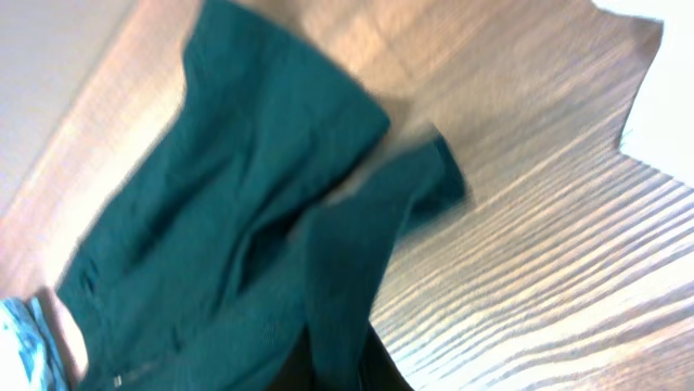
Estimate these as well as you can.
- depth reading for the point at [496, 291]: 29 cm
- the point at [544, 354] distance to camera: 28 cm
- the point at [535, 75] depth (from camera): 28 cm
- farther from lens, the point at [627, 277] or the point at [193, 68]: the point at [193, 68]
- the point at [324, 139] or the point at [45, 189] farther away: the point at [45, 189]
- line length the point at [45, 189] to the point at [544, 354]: 76 cm
